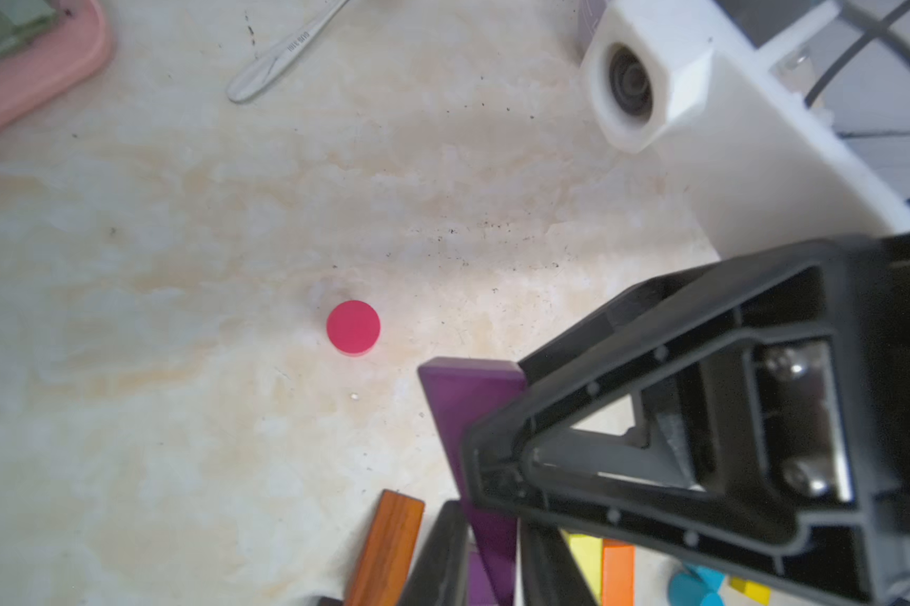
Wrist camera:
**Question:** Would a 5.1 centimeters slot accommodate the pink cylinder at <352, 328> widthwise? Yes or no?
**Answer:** Yes.

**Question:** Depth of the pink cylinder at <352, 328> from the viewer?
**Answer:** ~8.1 inches.

